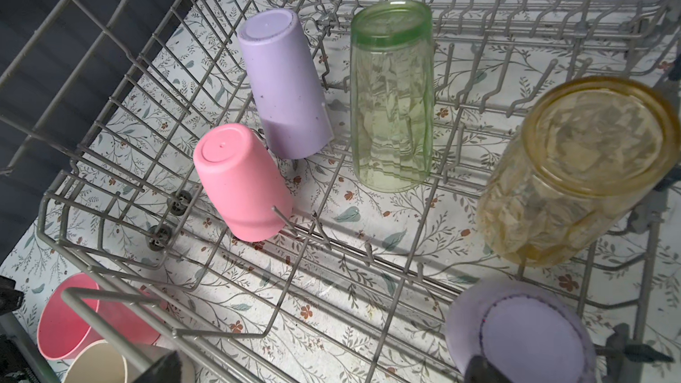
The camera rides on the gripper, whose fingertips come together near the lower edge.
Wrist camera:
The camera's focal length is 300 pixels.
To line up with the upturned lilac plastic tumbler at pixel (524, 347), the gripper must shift right.
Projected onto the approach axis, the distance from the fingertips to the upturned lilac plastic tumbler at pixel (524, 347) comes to 38 mm.
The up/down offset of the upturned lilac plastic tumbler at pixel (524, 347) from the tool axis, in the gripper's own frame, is 35 mm down.
